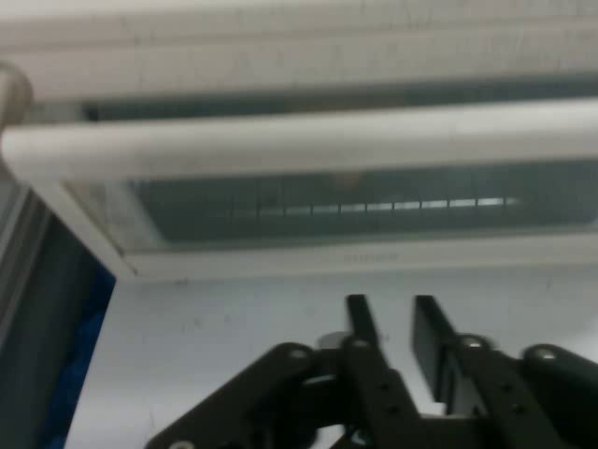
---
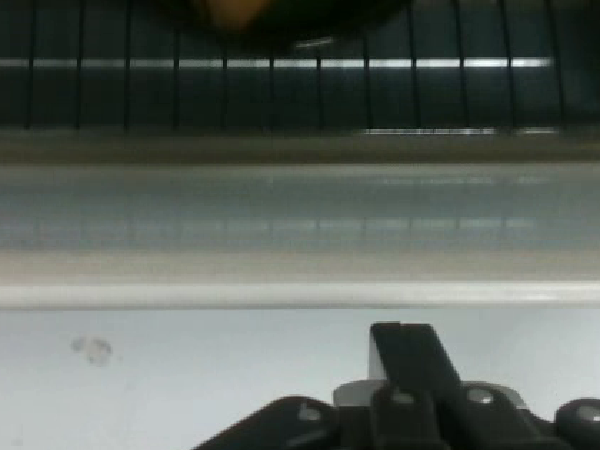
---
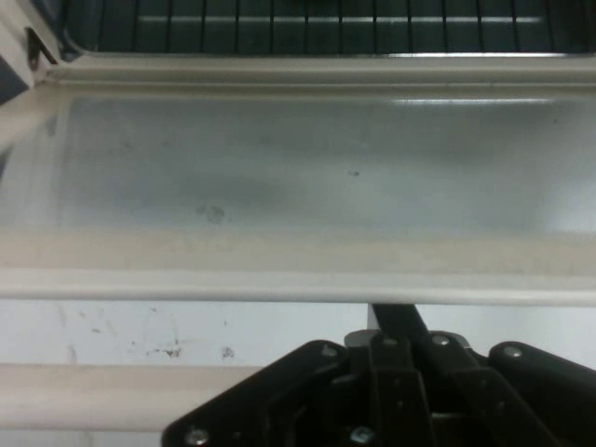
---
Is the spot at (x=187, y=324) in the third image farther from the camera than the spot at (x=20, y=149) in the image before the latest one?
no
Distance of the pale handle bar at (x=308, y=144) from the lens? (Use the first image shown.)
235 millimeters
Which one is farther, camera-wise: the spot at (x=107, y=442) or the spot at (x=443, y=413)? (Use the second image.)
the spot at (x=107, y=442)
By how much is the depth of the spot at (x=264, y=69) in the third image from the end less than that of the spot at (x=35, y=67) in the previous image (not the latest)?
196 millimeters
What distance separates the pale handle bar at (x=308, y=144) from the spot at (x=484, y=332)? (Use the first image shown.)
320 millimeters
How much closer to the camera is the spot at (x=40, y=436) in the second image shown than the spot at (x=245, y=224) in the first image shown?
112 millimeters
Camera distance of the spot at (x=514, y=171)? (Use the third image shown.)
401 millimeters
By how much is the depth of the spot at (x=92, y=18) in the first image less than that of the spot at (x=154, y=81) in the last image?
182 millimeters
